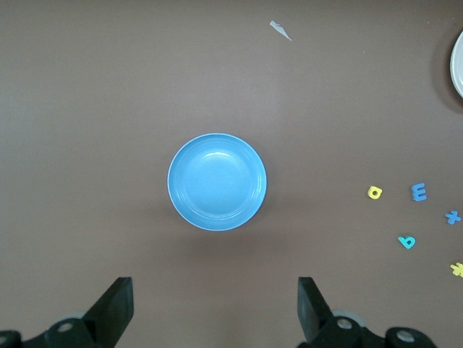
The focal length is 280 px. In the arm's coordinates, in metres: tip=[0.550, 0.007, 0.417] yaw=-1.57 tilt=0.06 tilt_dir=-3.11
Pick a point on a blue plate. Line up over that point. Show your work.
Blue plate: pixel (217, 182)
Where the gripper would land: (228, 176)
Gap right in the image ≈ -0.023 m
Gap up in the image ≈ -0.011 m
Image right, in the arm's axes = (cos(yaw), sin(yaw)) = (cos(-1.57), sin(-1.57)) = (0.001, -1.000)
Image up, in the arm's axes = (-sin(yaw), cos(yaw)) = (1.000, 0.001)
Move = gap right × image right + gap up × image up = -0.023 × (0.001, -1.000) + (-0.011) × (1.000, 0.001) = (-0.011, 0.023) m
New position = tip + move = (0.550, 0.007) + (-0.011, 0.023) = (0.539, 0.030) m
Distance to move = √((-0.011)² + 0.023²) = 0.025 m
Lined up before the move (within 0.02 m)? 0.025 ≥ 0.02, so no
